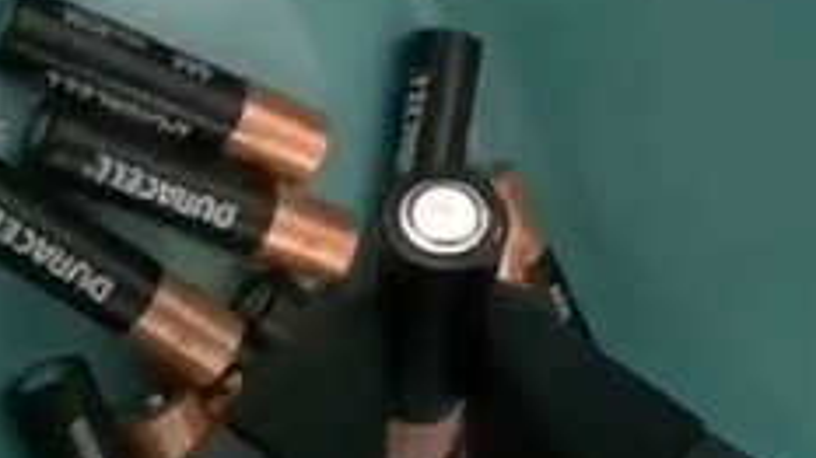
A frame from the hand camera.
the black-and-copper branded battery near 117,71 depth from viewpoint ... 5 in
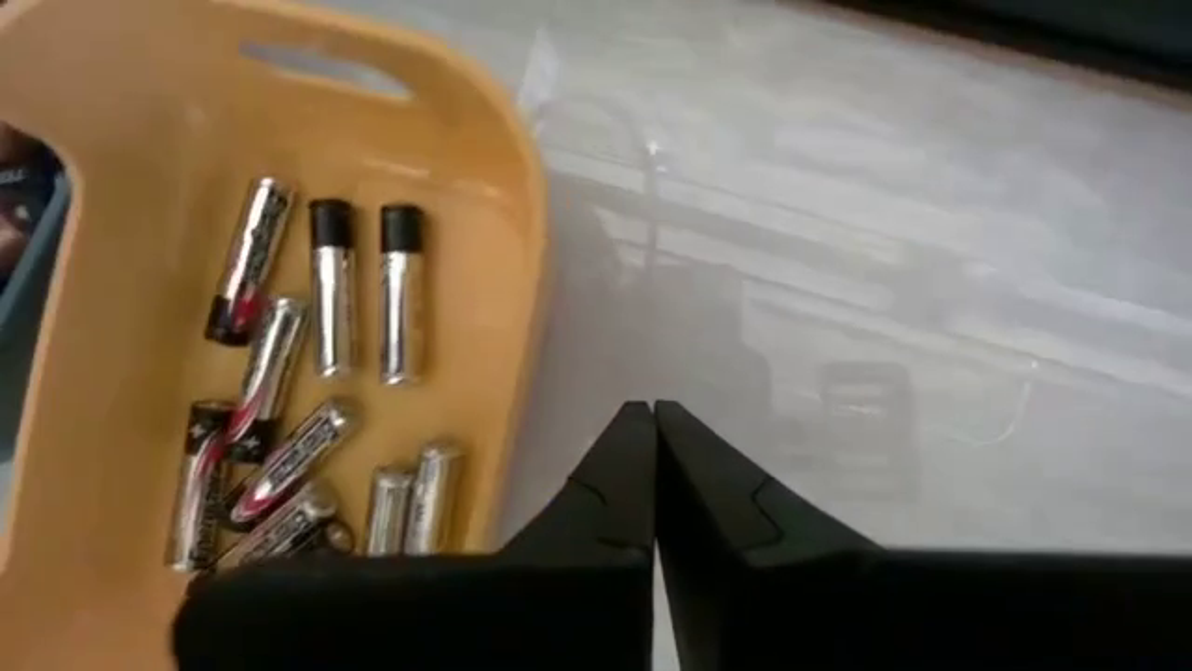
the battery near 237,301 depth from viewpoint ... 6 in
